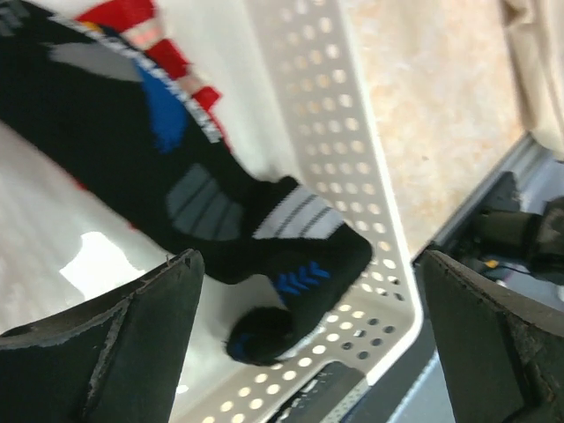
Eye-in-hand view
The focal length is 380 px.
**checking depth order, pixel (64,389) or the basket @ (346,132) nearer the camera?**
pixel (64,389)

